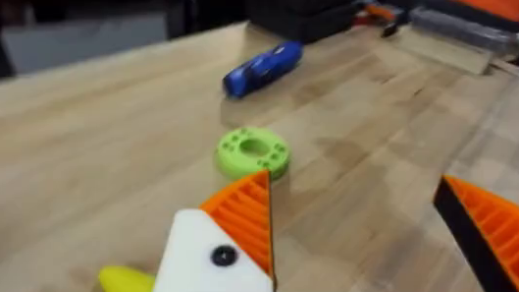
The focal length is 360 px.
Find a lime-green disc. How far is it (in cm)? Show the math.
Location: (251, 150)
Edge pixels: (216, 153), (288, 153)
Span in pixels = 288 - 216 = 72 px
Real span ≈ 8.7 cm
Distance from the camera = focal length * real span / span in pixels = 360 * 8.7 / 72 = 43.5 cm
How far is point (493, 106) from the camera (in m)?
0.660
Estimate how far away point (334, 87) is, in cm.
63.0
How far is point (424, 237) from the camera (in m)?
0.395
